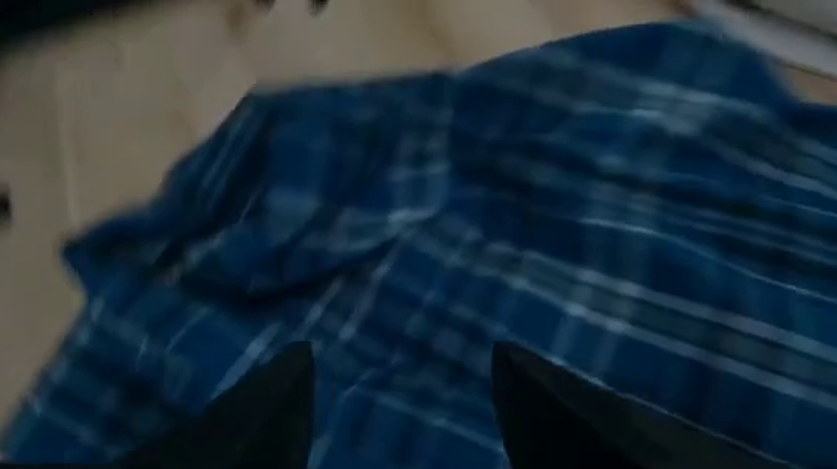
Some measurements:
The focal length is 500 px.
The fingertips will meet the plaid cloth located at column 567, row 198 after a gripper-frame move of 3.9 inches right, 0.1 inches up and 6.4 inches forward.
